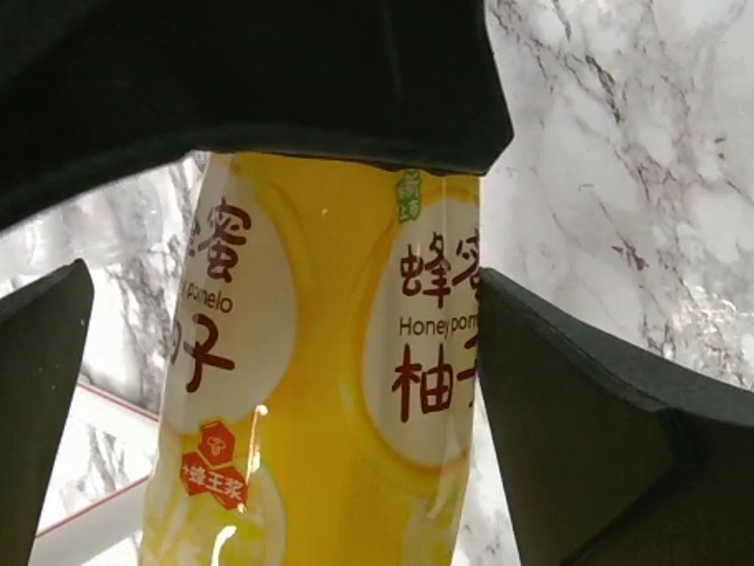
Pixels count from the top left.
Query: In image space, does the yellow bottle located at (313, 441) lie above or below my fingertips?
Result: In the camera image, the yellow bottle located at (313, 441) is below the fingertips.
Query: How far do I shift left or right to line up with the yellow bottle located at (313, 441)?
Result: Estimate: 0.008m right.
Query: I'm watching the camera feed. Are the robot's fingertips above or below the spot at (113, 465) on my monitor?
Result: The robot's fingertips appear above the spot at (113, 465) in the photo.
